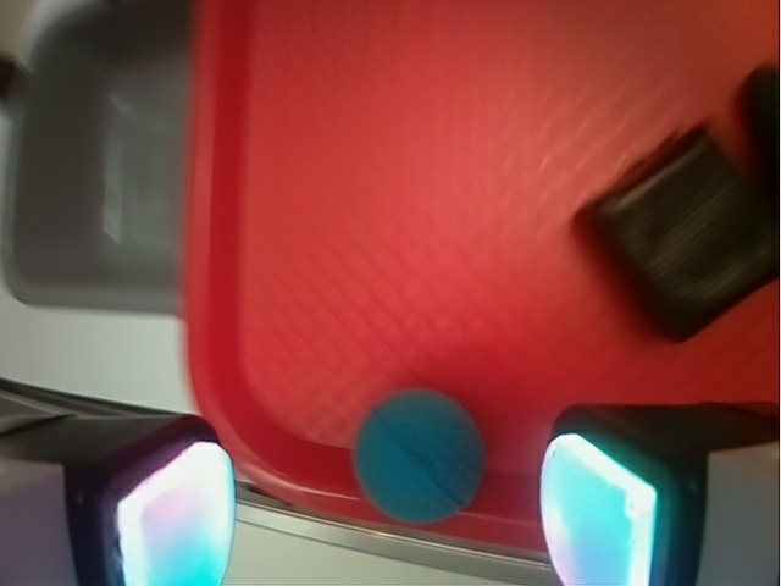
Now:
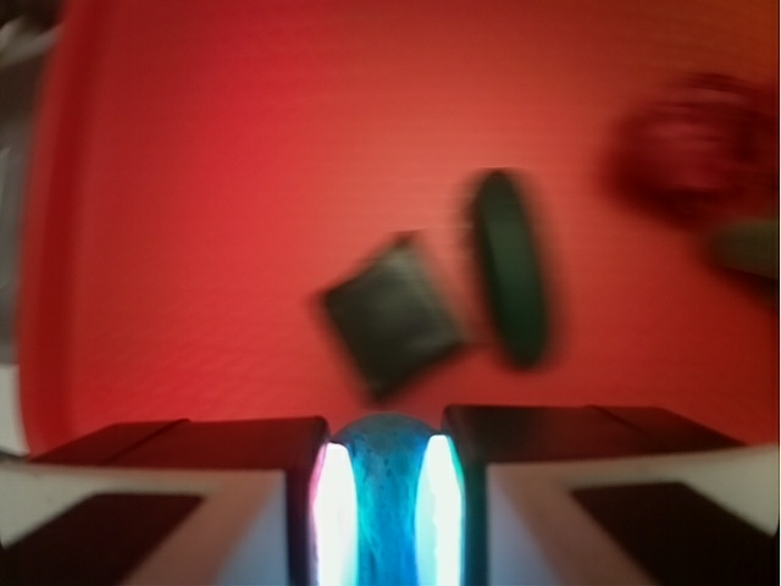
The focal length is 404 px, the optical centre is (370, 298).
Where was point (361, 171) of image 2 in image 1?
[626, 46]
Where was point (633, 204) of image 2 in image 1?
out of view
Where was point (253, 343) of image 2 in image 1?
[481, 251]
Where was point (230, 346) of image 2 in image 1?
[451, 254]
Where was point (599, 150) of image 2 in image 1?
out of view
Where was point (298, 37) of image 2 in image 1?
out of view
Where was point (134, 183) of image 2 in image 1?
[336, 67]
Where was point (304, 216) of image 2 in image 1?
[553, 99]
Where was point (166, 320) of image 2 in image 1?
[373, 225]
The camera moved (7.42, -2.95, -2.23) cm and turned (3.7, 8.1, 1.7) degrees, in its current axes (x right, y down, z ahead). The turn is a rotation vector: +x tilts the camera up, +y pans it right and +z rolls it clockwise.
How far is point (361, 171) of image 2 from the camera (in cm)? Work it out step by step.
Match in image 1: (626, 46)
Lens distortion: too large to triangulate
Depth by eye ≈ 17.6 cm
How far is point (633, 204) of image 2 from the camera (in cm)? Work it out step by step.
Match in image 1: out of view, so can't triangulate
Depth by eye ≈ 16.0 cm
